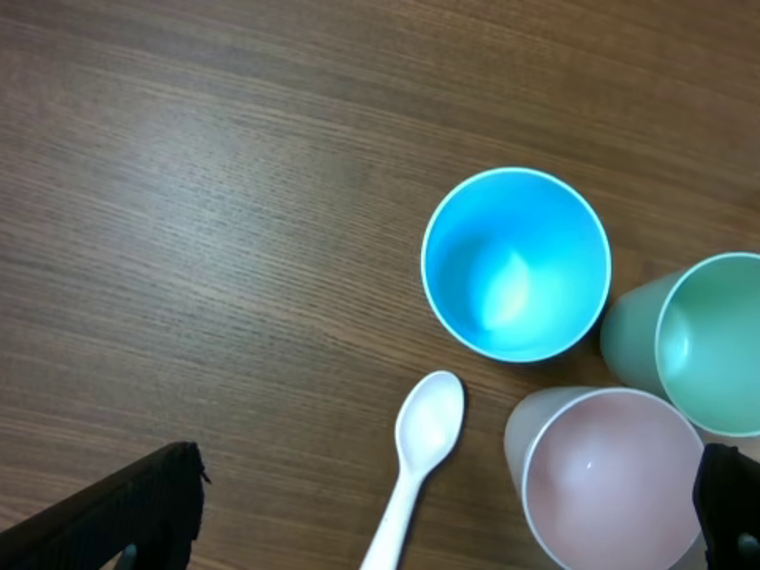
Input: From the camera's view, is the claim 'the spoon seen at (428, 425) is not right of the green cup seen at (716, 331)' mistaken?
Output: no
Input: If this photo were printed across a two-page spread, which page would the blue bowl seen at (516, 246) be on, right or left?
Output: right
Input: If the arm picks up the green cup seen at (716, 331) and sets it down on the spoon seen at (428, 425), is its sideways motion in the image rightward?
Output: no
